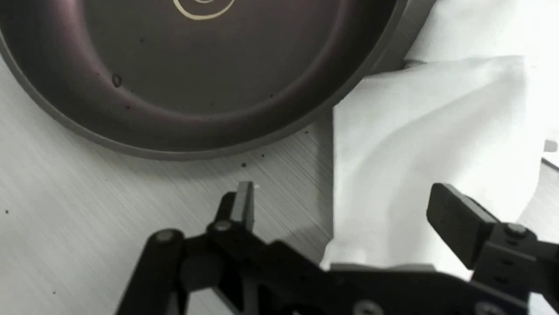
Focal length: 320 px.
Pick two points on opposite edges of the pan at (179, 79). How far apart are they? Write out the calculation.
Actual span ≈ 24.7 cm
Opposite edges: (17, 79), (359, 79)
Span in the image = 359 − 17 = 342 px
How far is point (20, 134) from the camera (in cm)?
29.1
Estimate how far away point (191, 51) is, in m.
0.278
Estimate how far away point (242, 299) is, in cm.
10.7
